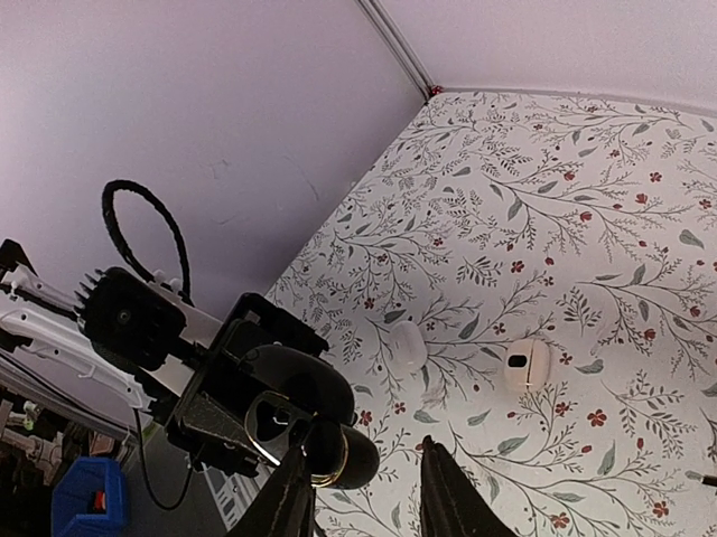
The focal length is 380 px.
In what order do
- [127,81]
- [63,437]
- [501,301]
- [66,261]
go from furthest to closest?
[63,437]
[66,261]
[127,81]
[501,301]

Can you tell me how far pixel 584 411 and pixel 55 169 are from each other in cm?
78.8

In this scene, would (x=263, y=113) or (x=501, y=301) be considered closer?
(x=501, y=301)

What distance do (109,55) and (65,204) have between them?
0.260 metres

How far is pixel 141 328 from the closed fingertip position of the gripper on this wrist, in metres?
0.126

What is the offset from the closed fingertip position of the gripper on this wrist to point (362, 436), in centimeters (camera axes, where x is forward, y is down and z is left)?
(2.6, 0.5, 0.1)

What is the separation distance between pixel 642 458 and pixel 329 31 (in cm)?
81.6

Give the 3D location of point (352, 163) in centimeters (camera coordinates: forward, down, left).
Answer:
(79.5, -21.8, 1.6)

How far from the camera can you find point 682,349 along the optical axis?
0.254 metres

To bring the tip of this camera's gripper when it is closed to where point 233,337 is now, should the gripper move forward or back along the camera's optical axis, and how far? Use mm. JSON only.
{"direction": "forward", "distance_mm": 96}

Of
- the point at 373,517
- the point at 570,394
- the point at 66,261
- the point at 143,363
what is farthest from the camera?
the point at 66,261

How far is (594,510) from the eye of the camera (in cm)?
23.1

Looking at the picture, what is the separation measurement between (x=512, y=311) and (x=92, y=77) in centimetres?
70.6

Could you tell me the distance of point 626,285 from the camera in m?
0.322

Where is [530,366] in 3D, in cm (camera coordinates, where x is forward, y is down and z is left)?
(32.3, 9.3, -15.8)

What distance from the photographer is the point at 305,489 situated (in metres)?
0.086

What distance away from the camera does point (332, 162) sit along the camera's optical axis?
768 mm

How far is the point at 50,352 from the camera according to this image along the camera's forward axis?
1.077 ft

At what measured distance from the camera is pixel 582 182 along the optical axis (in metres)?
0.421

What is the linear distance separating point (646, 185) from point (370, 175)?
489mm

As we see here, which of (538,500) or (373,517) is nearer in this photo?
(538,500)

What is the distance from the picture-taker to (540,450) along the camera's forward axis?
0.956 ft

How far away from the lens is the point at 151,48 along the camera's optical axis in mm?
504

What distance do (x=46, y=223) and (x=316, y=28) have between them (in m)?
0.614

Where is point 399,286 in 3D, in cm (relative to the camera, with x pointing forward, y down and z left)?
(51.2, 2.8, -5.3)

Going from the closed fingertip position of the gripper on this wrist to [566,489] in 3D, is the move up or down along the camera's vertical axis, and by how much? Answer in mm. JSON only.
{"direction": "down", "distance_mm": 140}

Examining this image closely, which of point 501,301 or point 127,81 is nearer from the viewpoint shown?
point 501,301
